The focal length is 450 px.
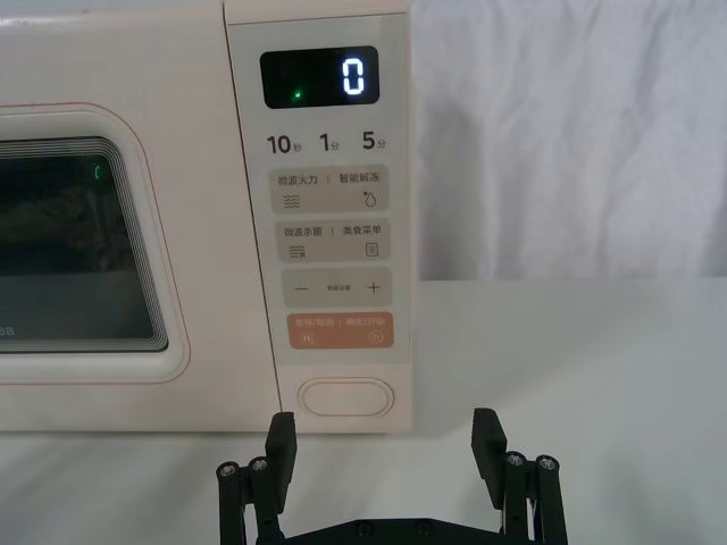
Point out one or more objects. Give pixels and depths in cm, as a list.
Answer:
- display (320, 80): 20.0 cm

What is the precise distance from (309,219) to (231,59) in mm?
80

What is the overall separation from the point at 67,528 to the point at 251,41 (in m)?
0.270

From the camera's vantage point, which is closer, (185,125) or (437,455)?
(185,125)

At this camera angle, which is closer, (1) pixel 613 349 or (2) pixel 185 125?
(2) pixel 185 125

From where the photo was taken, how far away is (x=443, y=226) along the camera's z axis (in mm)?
585

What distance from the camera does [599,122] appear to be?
52.2 cm

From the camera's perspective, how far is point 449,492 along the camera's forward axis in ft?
0.836

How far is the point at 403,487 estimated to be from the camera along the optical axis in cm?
25.9

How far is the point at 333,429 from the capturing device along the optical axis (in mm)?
281

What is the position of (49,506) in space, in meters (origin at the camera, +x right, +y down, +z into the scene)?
(-0.180, 0.133, 0.254)

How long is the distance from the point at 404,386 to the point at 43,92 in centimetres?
23.9

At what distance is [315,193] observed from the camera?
22.1 cm

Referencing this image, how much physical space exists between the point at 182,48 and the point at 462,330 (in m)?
0.316

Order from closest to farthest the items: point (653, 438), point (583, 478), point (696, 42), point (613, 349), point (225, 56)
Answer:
point (225, 56), point (583, 478), point (653, 438), point (613, 349), point (696, 42)

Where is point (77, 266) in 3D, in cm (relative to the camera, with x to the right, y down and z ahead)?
(-16.2, -0.5, 25.3)

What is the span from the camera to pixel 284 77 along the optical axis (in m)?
0.200

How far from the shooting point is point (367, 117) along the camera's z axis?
206 millimetres
